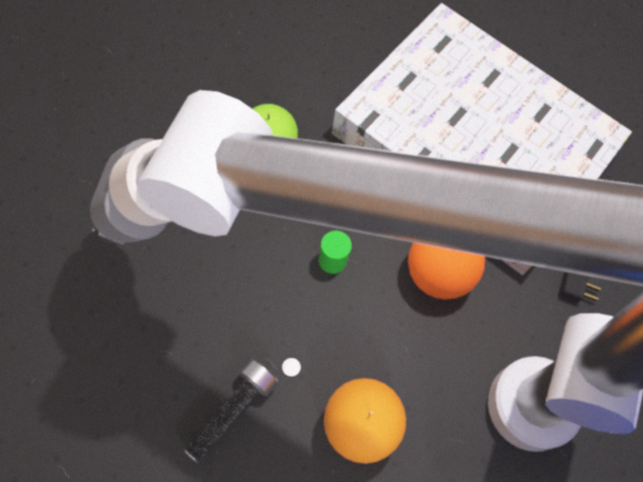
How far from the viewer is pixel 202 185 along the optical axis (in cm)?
44.6

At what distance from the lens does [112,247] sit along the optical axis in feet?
2.467

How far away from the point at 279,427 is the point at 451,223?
1.245 ft

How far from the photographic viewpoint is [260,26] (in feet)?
2.899

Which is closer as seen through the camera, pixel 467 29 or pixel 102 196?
pixel 102 196

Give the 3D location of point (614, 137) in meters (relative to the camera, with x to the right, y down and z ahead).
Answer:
(0.345, -0.122, 0.792)

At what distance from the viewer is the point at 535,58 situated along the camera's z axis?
89.6cm

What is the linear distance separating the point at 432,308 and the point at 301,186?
36.7cm

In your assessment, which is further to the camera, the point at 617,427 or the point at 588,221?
the point at 617,427

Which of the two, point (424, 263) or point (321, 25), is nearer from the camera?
point (424, 263)

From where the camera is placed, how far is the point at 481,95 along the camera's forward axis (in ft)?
2.630

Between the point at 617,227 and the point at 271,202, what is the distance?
0.209 metres

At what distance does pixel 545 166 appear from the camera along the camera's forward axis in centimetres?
76.9

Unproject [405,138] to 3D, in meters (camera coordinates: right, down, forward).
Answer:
(0.095, -0.117, 0.771)

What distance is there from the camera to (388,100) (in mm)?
789

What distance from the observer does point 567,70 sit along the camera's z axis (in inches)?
35.12

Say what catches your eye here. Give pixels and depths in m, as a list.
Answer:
- coin (291,367): 0.712 m
- charger (575,287): 0.751 m
- box (476,107): 0.794 m
- cylinder (334,251): 0.719 m

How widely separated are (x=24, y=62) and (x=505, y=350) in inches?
25.97
